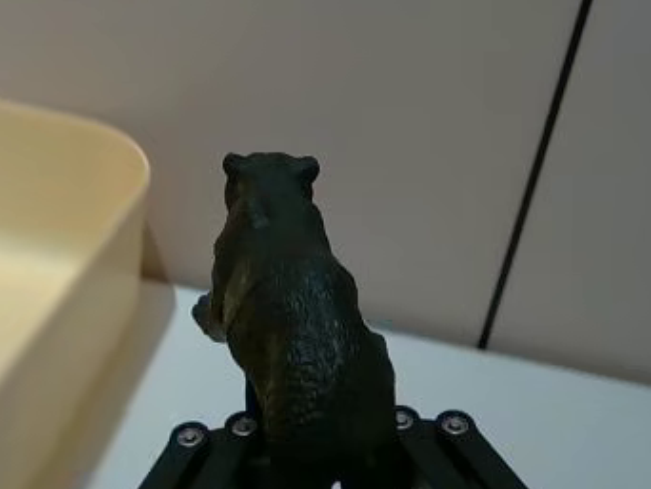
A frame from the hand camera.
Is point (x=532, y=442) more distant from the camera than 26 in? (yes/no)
no
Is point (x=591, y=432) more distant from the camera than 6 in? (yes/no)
yes
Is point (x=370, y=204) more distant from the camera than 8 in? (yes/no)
yes
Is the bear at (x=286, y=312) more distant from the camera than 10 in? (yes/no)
no
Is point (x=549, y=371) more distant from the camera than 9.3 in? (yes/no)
yes
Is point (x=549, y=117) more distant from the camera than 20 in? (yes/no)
no
